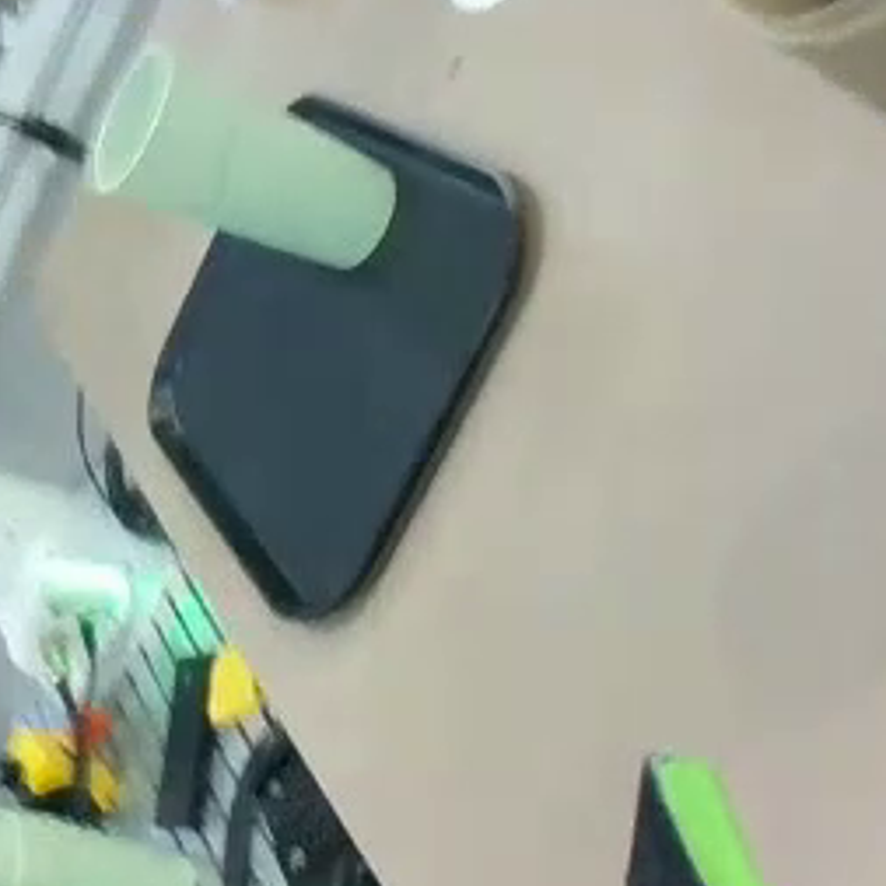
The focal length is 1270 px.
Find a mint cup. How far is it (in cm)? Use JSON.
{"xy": [201, 152], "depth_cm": 64.9}
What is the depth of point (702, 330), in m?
0.490
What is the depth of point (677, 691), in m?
0.452
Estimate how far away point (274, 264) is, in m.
0.820
